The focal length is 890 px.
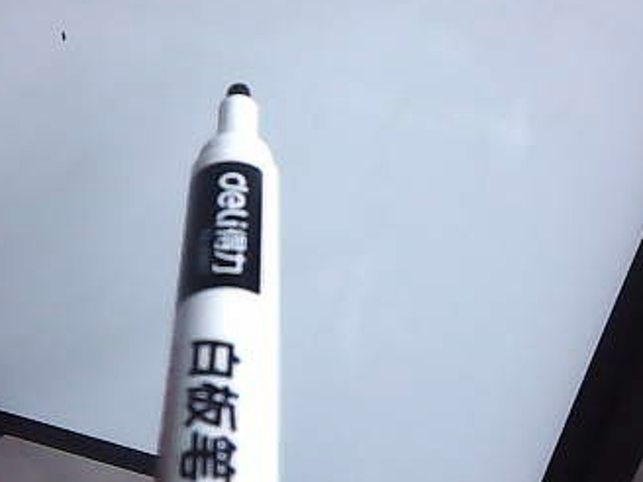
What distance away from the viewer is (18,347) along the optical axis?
50.8 cm

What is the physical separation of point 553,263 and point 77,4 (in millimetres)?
255

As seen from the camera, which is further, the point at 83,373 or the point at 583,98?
the point at 83,373

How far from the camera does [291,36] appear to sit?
15.76 inches

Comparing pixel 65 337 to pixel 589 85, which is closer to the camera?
pixel 589 85

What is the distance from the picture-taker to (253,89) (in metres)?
0.415

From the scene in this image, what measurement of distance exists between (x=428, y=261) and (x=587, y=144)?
0.093m

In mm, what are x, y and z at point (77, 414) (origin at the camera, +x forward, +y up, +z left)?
(522, -102, 144)

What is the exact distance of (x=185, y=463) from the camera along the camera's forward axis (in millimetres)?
99

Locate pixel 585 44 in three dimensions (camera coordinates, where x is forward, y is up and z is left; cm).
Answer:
(38.1, 8.3, -11.1)

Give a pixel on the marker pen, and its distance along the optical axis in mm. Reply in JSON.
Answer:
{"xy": [214, 416], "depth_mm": 103}

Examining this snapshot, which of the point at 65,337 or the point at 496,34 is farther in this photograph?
the point at 65,337

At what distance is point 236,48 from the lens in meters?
0.407

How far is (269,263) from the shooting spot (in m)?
0.124

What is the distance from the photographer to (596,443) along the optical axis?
457 millimetres

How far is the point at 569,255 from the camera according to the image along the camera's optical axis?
1.393 ft

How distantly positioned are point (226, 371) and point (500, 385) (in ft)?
1.232

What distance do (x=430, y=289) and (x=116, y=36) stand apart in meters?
0.194
